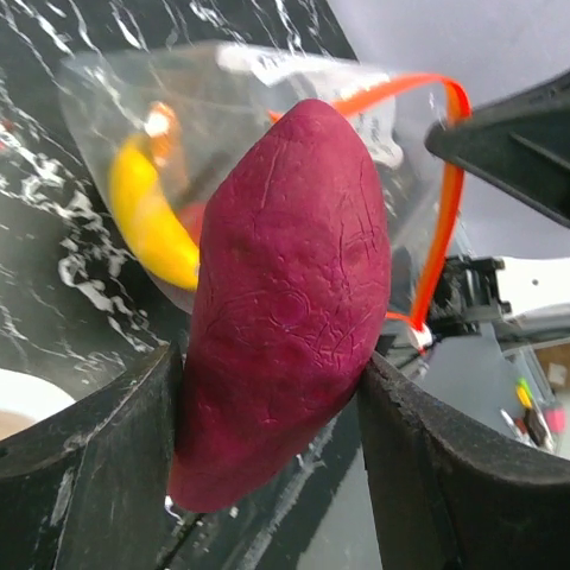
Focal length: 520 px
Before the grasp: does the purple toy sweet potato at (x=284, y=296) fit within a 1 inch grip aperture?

No

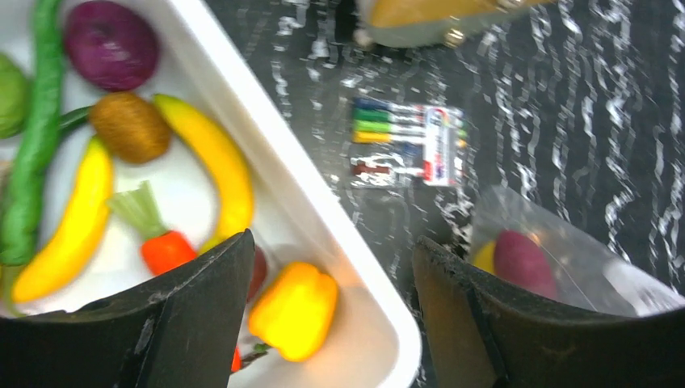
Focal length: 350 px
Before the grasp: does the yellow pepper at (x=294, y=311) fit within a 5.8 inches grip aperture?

Yes

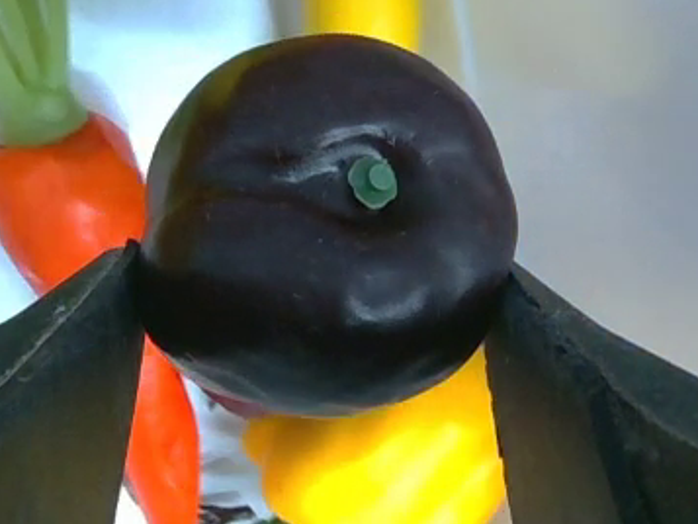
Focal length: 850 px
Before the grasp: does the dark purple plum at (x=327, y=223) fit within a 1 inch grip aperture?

No

